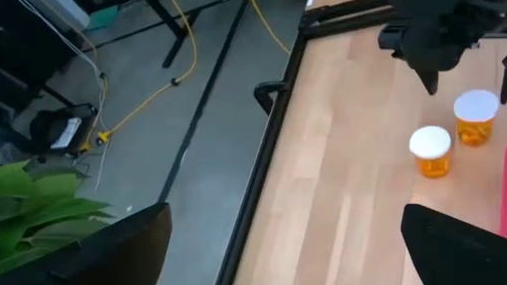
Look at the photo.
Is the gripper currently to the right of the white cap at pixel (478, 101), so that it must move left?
No
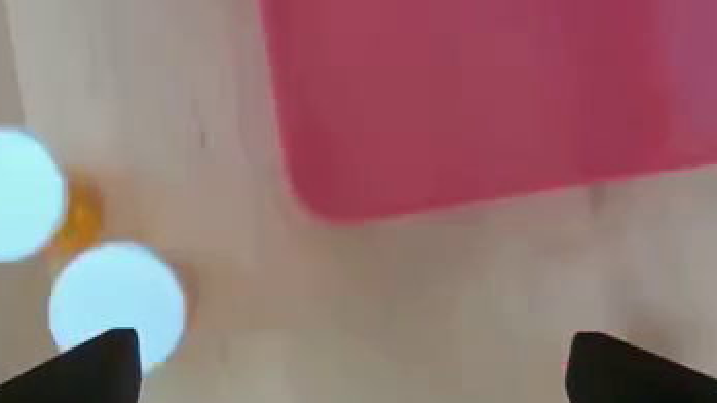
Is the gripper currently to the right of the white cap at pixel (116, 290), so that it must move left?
Yes
